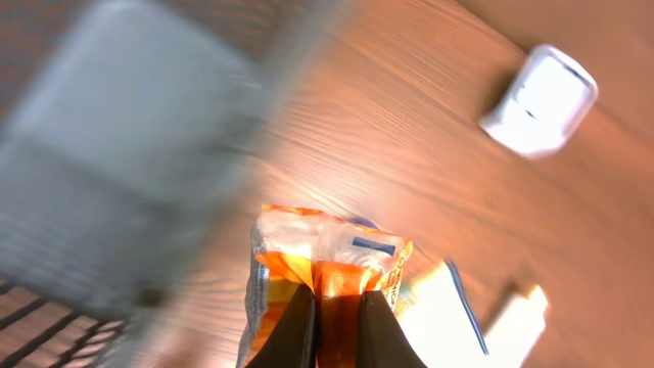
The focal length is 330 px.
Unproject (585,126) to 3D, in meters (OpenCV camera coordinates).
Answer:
(0.449, -0.102, 0.574)

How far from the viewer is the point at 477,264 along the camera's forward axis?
51.8 cm

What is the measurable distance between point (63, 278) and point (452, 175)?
0.527m

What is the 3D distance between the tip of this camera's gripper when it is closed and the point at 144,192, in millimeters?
376

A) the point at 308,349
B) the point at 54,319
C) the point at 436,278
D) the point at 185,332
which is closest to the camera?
the point at 308,349

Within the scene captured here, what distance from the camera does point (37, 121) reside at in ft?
1.226

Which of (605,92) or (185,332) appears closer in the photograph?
(185,332)

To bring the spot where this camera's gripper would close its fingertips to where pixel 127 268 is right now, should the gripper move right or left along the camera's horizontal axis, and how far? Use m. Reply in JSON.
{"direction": "left", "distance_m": 0.235}

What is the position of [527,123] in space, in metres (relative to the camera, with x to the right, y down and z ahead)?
(0.288, -0.089, 0.476)

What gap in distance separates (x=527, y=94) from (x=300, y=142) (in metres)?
0.328

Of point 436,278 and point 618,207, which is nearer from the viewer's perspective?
point 436,278

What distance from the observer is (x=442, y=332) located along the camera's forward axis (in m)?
0.455

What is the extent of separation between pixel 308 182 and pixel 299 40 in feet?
0.670

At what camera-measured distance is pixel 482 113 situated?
532 millimetres

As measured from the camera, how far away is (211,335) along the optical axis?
0.432 metres

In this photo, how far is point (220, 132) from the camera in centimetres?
42.2

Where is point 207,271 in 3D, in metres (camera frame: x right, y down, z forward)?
(-0.158, 0.114, 0.435)

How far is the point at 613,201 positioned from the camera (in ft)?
1.902

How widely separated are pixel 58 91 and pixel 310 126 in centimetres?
30.2

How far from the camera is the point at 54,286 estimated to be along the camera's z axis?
14.48 inches

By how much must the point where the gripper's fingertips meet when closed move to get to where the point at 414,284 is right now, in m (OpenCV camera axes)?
(0.127, 0.112, 0.390)

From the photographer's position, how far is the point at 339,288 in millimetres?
84

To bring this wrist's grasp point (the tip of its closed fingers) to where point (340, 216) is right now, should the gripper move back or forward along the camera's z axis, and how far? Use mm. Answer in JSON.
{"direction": "forward", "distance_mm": 380}

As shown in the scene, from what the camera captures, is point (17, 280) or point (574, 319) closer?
point (17, 280)

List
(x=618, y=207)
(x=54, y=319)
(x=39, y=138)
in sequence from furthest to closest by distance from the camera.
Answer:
1. (x=618, y=207)
2. (x=39, y=138)
3. (x=54, y=319)

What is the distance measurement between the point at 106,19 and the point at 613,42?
678 mm

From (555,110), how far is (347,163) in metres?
0.308
